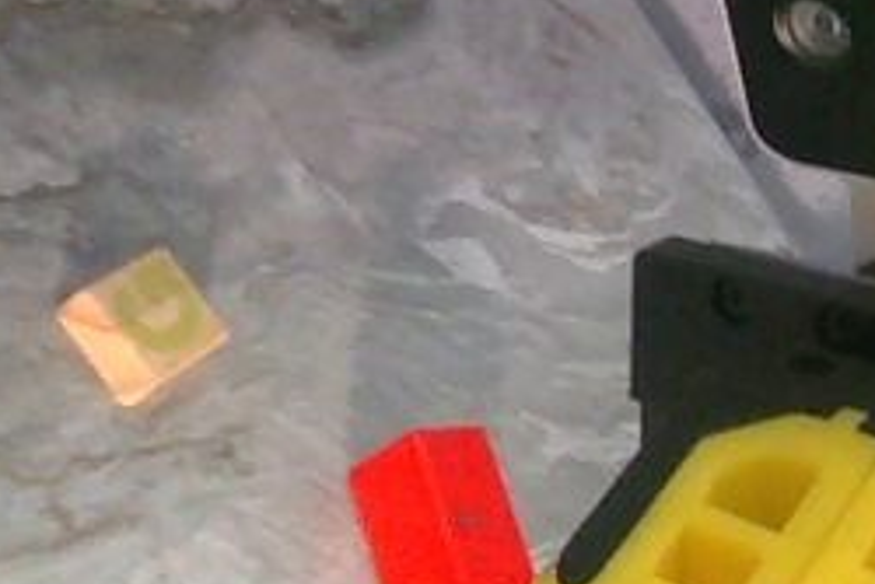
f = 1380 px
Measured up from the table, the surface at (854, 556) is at 20.6cm.
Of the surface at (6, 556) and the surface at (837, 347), the surface at (837, 347) is higher.
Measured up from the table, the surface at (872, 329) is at 20.6cm.
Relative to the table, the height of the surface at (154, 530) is 0.0cm.
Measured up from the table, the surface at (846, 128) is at 21.9cm.
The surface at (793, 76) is 21.8cm above the table.
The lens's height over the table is 27.4cm.
